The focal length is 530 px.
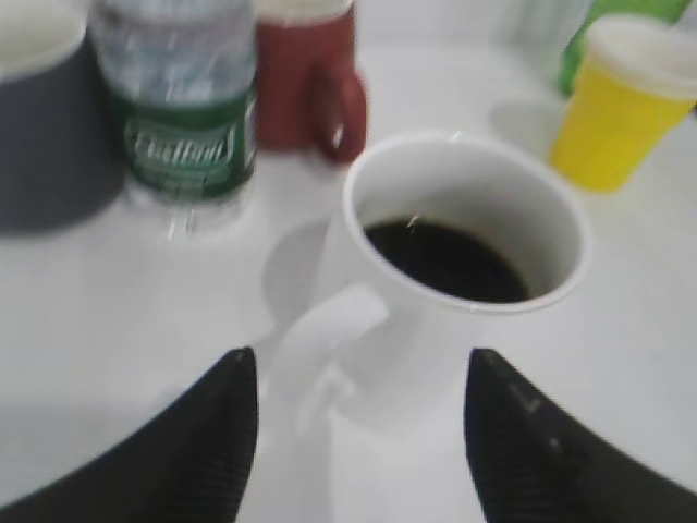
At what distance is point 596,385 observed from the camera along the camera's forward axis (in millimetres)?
235

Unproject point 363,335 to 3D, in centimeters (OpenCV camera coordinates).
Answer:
(0.5, 2.9, 16.8)

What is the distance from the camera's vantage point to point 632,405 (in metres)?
0.23

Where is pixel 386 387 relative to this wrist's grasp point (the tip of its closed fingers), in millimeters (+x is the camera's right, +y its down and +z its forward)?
(10, 17, 61)

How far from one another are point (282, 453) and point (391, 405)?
0.144 ft

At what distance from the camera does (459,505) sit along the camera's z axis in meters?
0.19

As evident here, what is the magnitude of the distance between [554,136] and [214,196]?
242 millimetres

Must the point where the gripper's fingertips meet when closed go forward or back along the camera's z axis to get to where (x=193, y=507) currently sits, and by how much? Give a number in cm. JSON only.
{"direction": "back", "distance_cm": 4.2}

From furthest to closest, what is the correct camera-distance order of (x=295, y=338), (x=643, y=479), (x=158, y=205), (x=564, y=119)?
1. (x=564, y=119)
2. (x=158, y=205)
3. (x=295, y=338)
4. (x=643, y=479)

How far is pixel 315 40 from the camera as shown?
259 mm

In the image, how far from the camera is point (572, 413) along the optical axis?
8.86 inches

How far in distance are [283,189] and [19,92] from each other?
0.13 meters

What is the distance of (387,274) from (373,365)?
0.04m

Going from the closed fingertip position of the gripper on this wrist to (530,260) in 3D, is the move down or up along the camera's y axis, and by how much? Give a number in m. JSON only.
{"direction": "up", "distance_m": 0.025}

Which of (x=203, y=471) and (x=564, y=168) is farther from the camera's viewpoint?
(x=564, y=168)

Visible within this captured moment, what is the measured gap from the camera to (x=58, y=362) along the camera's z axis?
8.13 inches

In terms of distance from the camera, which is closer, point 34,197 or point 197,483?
point 197,483

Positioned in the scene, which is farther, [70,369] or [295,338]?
[70,369]

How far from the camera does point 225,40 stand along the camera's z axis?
0.20 metres

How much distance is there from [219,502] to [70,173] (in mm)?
178

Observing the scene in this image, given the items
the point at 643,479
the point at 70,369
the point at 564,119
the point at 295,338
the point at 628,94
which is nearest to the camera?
the point at 643,479

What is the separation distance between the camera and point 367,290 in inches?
6.24

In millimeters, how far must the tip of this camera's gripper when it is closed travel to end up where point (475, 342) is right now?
50

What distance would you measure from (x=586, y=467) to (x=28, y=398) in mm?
194

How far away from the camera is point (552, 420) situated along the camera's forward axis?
0.285 feet

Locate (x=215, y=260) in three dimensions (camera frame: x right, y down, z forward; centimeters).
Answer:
(-6.2, 0.8, 25.0)

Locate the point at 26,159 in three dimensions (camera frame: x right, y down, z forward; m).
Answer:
(-0.124, -0.032, 0.209)
